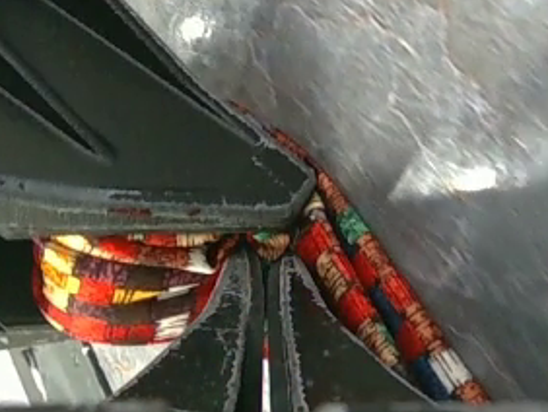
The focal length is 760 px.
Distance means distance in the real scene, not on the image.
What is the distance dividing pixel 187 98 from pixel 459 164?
53 mm

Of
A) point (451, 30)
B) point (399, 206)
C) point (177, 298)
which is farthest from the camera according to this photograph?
point (177, 298)

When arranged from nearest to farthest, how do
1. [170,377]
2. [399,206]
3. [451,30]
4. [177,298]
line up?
[170,377]
[451,30]
[399,206]
[177,298]

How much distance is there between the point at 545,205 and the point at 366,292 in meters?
0.039

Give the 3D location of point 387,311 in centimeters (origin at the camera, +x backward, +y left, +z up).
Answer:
(-12.9, -1.9, -1.8)

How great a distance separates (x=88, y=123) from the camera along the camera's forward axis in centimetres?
12.9

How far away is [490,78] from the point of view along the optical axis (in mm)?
104

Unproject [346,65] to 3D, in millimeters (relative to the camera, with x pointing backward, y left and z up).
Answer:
(-128, -12, 24)

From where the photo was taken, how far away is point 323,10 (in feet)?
0.423

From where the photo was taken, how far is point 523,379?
115 mm

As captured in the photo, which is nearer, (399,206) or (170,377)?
(170,377)

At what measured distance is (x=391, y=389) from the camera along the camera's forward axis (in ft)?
0.273

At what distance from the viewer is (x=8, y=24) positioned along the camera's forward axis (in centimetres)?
13.5

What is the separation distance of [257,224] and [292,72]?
3.0cm

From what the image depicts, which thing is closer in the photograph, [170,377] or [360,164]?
[170,377]

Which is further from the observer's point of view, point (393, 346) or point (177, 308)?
point (177, 308)

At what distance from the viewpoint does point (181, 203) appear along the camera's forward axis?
126 mm

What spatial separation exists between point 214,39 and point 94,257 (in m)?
0.053

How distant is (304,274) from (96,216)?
0.035m

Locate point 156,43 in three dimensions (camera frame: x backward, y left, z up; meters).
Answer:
(-0.139, 0.022, 0.030)

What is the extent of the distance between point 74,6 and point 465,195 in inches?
3.10

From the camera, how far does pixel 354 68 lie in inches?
4.98

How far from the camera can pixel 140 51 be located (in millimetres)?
139
